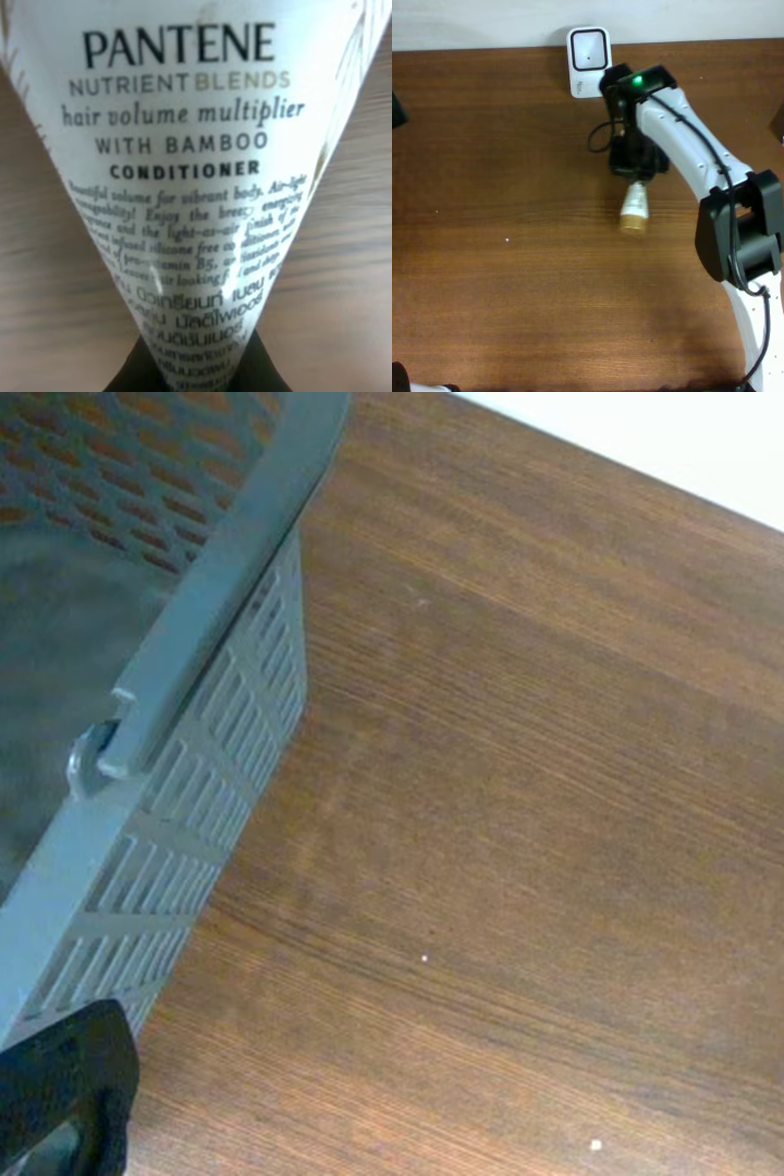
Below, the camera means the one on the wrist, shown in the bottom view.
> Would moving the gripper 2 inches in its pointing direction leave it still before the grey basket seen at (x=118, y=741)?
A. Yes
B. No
A
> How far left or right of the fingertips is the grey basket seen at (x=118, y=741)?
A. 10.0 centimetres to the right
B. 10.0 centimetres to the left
B
